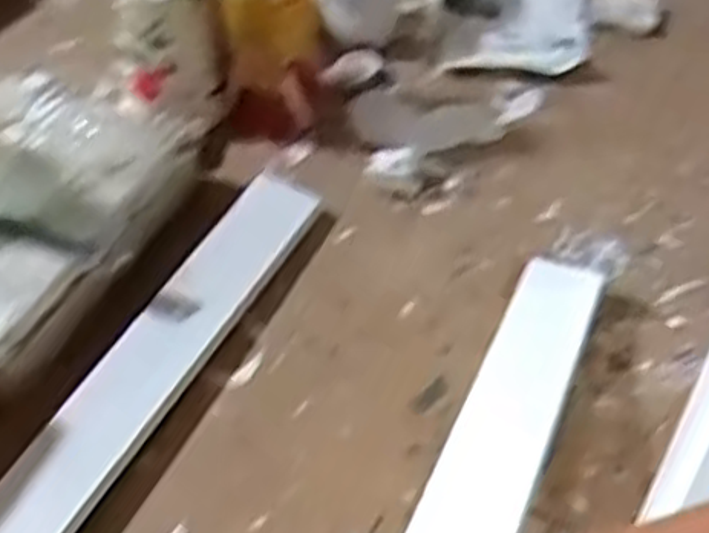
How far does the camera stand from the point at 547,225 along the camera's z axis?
0.717 m

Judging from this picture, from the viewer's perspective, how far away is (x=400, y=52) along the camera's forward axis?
840mm

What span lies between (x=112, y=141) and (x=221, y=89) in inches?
4.08

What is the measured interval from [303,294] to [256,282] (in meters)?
0.034

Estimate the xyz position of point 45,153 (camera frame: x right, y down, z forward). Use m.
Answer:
(-0.209, -0.076, 0.672)

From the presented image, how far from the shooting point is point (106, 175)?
0.655 metres

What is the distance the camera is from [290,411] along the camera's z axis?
24.73 inches

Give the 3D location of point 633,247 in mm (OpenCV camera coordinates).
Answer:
(202, -14, 710)

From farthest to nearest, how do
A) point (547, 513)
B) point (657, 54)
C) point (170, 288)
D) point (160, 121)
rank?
point (657, 54)
point (160, 121)
point (170, 288)
point (547, 513)

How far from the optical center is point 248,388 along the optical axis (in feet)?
2.096

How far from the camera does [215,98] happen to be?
29.13 inches

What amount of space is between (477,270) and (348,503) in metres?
0.188

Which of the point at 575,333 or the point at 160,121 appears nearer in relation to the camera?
the point at 575,333

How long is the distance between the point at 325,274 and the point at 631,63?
327 millimetres

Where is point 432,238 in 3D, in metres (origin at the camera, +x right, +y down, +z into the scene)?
(0.056, -0.020, 0.708)

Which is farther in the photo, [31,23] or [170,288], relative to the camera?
[31,23]

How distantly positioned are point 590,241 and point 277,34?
0.875 ft

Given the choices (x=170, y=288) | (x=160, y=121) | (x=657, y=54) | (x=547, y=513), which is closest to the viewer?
(x=547, y=513)

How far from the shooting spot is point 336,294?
68.5 cm

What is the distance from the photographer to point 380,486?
599 millimetres

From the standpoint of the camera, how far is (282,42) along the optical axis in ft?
2.215

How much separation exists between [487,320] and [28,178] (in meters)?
0.319
